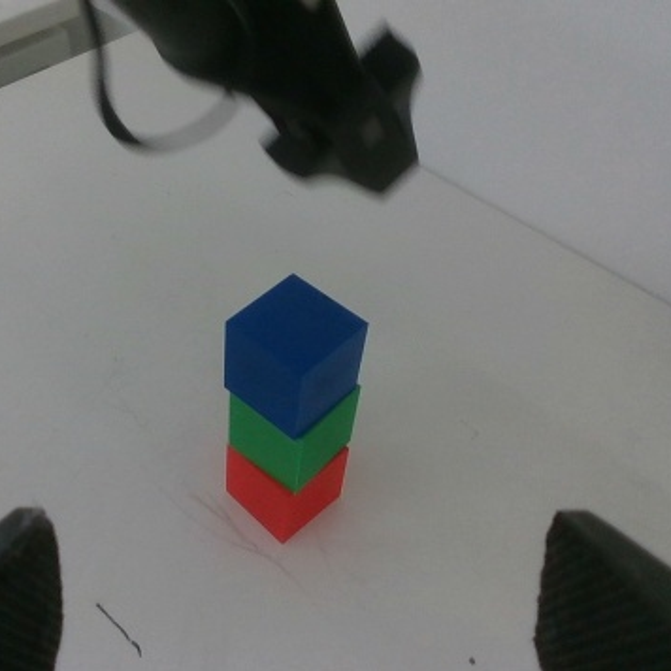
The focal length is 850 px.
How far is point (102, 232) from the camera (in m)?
0.67
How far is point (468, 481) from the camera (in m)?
0.54
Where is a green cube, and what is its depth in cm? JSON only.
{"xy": [291, 458], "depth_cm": 44.2}
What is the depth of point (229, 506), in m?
0.52
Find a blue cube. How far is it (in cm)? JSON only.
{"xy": [294, 336], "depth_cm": 40.4}
